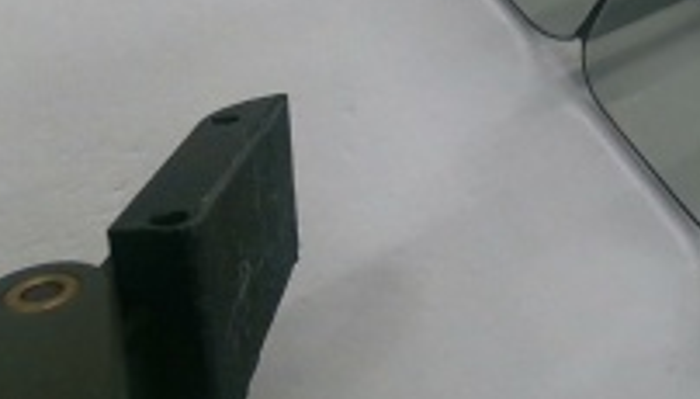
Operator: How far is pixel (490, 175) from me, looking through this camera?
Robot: roughly 0.157 m
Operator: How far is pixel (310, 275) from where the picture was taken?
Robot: roughly 0.141 m
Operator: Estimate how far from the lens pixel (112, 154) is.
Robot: roughly 0.147 m
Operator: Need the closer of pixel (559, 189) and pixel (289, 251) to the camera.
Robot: pixel (289, 251)
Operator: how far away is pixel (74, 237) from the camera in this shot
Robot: roughly 0.139 m
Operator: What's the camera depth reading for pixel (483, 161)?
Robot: roughly 0.158 m
